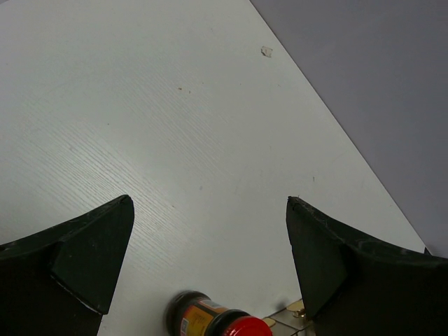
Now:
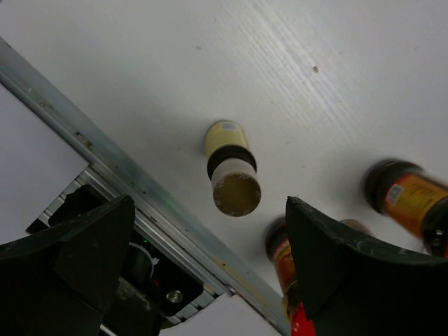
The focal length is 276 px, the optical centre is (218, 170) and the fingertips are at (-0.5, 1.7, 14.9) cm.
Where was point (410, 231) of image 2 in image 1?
out of view
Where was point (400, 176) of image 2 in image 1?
[187, 309]
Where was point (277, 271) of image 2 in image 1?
out of view
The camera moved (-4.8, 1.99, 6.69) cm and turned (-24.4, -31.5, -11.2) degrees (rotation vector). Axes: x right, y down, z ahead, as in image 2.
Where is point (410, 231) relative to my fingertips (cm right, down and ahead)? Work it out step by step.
Match in image 1: out of view, so can't triangulate
Depth ~ 24.4 cm
Right of the camera ~ 17.2 cm
Down from the camera ~ 5.5 cm
From the fingertips = (right, down, depth) - fingertips = (17.2, 5.5, 24.4) - (-0.5, 1.7, 14.9) = (17.7, 3.8, 9.5) cm
Between the fingers? no
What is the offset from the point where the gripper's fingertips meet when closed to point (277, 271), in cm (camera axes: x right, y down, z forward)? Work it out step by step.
Match in image 1: out of view, so can't triangulate
Depth ~ 27.5 cm
Right of the camera = (x - centre x) * depth / focal length = (277 - 218) * 27.5 / 276 = 5.9 cm
Down from the camera = (y - centre y) * depth / focal length = (271 - 170) * 27.5 / 276 = 10.1 cm
From the fingertips = (right, down, depth) - fingertips = (5.9, 10.1, 27.5) - (-0.5, 1.7, 14.9) = (6.4, 8.4, 12.6) cm
Between the fingers? no
